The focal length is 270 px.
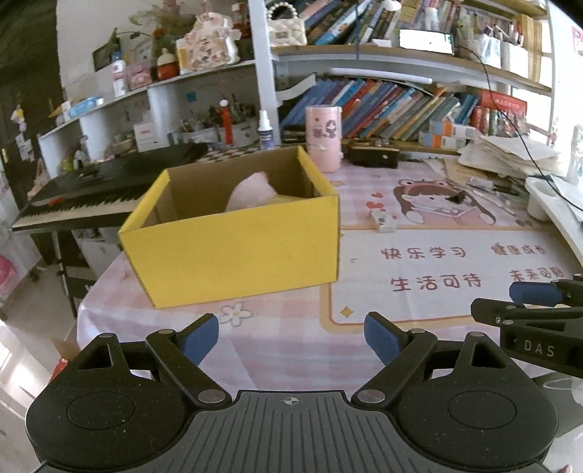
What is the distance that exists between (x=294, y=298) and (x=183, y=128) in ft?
2.753

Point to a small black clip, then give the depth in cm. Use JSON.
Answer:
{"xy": [456, 198], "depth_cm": 48.1}

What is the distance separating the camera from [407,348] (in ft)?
0.272

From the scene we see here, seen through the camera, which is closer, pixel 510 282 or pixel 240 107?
pixel 510 282

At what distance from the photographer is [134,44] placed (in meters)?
0.750

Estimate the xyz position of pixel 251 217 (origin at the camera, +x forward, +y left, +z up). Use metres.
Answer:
(0.262, 0.040, 0.033)

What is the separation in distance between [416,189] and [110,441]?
2.018 ft

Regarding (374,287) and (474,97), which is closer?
(374,287)

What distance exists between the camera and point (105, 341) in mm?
77

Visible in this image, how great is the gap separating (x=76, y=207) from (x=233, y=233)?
2.416 feet

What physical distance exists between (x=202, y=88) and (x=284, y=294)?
0.966 m

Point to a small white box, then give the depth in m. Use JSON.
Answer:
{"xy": [383, 220], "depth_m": 0.416}

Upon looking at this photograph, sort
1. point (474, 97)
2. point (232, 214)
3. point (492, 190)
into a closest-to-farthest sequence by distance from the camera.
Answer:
point (232, 214), point (492, 190), point (474, 97)

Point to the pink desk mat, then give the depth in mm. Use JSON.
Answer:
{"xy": [437, 269], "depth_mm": 334}

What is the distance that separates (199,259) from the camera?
0.920ft

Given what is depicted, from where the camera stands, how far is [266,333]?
0.279 m

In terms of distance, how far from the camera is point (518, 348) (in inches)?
4.15

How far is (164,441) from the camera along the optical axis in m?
0.041

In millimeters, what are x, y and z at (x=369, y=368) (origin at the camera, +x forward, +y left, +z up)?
(275, -85, -131)

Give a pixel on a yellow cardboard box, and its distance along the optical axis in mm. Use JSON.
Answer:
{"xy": [237, 244], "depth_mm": 277}

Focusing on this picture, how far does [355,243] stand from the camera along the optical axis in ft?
1.300

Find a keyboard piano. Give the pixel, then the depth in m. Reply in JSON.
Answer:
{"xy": [91, 197], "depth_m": 0.679}
